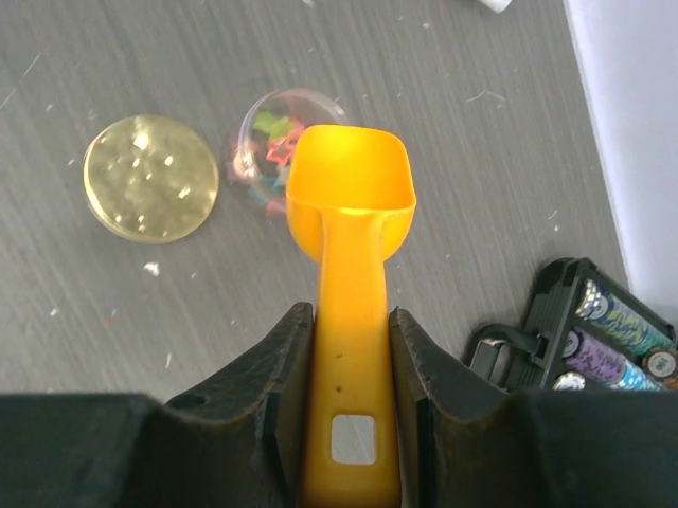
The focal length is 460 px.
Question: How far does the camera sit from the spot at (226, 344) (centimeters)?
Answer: 34.1 centimeters, roughly.

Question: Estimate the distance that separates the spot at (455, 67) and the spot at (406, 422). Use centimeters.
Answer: I'd say 42.3 centimeters.

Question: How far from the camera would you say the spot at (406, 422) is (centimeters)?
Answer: 8.7 centimeters, roughly.

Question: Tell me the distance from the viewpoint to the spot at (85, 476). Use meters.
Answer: Approximately 0.031 meters.

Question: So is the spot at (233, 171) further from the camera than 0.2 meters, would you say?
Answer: yes

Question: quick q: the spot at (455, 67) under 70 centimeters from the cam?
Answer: yes

